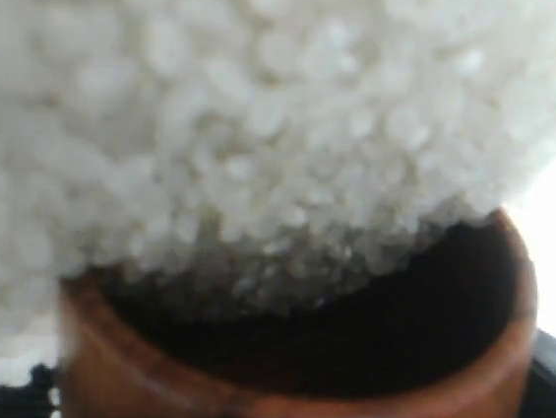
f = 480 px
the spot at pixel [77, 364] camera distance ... 0.068 metres
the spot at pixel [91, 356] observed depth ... 0.065 metres
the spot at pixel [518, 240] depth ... 0.086 metres
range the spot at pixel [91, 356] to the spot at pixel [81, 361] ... 0.003 metres
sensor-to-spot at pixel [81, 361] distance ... 0.067 metres
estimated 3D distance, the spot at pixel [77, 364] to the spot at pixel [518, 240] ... 0.074 metres
